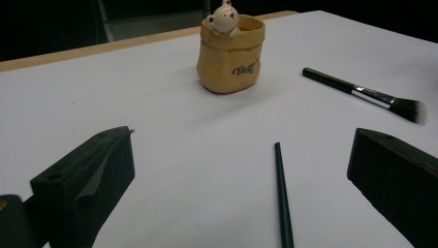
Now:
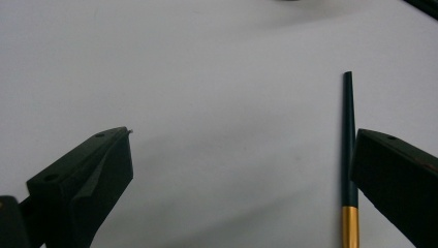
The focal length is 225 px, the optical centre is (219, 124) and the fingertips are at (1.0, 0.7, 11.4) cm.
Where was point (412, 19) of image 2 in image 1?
[322, 93]
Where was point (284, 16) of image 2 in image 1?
[223, 107]
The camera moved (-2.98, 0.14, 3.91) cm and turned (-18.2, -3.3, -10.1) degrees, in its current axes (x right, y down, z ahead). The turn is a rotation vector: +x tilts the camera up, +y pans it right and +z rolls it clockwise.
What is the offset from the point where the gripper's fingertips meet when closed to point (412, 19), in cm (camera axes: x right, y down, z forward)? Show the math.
In image 1: (322, 93)
Lens distortion: small
Corrected for the turn = (322, 93) rotated by (18.2, 3.3, 10.1) degrees = (359, 35)
Shift in x = 359 − 412 = -53 px
Pixels from centre = 359 − 219 = 140 px
Depth = (focal length × move right − pixels from centre × move ahead) / shift = (225 × (-2.98) − 140 × 3.91) / (-53) = (-670.5 − 547.4) / (-53) = -1217.9 / (-53) = 23.0 cm
Right of the camera ≈ 19.9 cm
Down from the camera ≈ -10.9 cm
From the fingertips = (right, down, depth) − fingertips = (19.9, -10.9, 23.0) − (1.0, 0.7, 11.4) = (18.9, -11.6, 11.6) cm
If I closed now, would that point be between the fingertips? no
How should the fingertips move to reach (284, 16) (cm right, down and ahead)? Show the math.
In image 1: (223, 107)
Lens distortion: small
Corrected for the turn = (223, 107) rotated by (18.2, 3.3, 10.1) degrees = (247, 33)
Shift in x = 247 − 284 = -37 px
Pixels from centre = 247 − 219 = 28 px
Depth = (focal length × move right − pixels from centre × move ahead) / shift = (225 × (-2.98) − 28 × 3.91) / (-37) = (-670.5 − 109.48) / (-37) = -779.98 / (-37) = 21.1 cm
Right of the camera ≈ 6.2 cm
Down from the camera ≈ -10.3 cm
From the fingertips = (right, down, depth) − fingertips = (6.2, -10.3, 21.1) − (1.0, 0.7, 11.4) = (5.2, -11.0, 9.7) cm
If I closed now, would that point be between the fingertips? no
